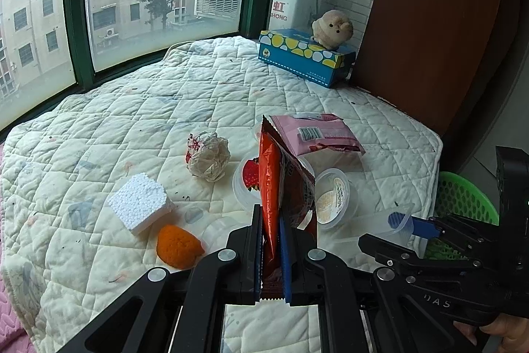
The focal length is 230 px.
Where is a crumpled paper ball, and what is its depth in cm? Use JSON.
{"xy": [208, 159], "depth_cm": 24.9}
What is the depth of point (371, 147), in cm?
36.8
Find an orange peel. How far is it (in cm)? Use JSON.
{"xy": [177, 247], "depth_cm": 18.9}
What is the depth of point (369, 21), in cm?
44.2
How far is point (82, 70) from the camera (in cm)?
38.5
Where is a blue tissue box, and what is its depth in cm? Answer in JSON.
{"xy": [305, 57], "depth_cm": 49.4}
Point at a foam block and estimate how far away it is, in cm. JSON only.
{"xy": [140, 201], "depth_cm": 21.1}
